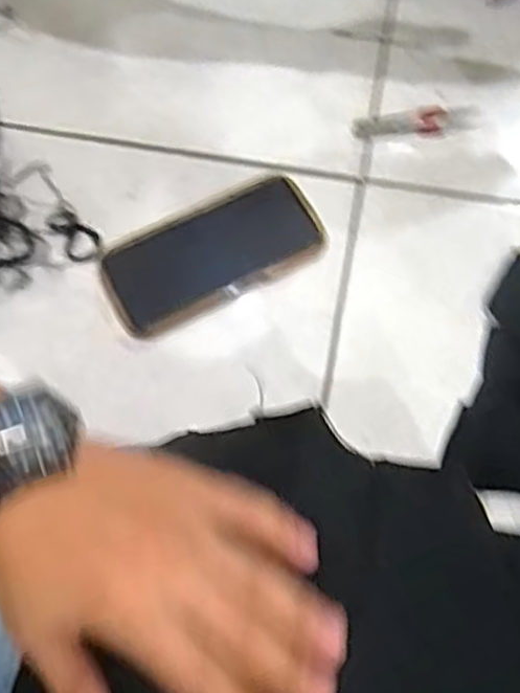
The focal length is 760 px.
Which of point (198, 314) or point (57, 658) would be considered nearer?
point (57, 658)

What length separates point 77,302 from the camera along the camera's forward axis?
591mm

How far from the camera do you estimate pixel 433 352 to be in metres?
0.56

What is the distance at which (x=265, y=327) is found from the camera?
0.58m

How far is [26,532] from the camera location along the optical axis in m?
0.33

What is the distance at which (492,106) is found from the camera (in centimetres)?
64.0

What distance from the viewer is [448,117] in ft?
2.05

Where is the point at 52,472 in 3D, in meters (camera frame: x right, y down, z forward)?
(-0.090, 0.055, 0.342)

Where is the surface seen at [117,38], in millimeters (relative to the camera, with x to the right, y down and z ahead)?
(-129, -281, 687)

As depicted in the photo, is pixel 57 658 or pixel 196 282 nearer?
pixel 57 658

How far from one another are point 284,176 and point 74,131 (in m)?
0.18

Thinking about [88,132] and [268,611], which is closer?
[268,611]

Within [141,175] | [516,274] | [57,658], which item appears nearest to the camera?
[57,658]

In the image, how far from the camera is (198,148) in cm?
63.6

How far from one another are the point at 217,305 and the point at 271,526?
262mm

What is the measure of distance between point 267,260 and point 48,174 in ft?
0.63

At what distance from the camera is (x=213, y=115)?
645 millimetres

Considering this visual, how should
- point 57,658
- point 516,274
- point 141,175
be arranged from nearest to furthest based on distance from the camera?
point 57,658 < point 516,274 < point 141,175

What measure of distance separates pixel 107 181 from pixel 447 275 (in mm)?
286

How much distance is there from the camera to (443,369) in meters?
0.56

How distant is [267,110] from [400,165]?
12.3 cm

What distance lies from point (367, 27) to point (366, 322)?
29.4 centimetres

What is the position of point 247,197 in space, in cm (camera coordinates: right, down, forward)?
(-1.0, -12.0, 60.8)
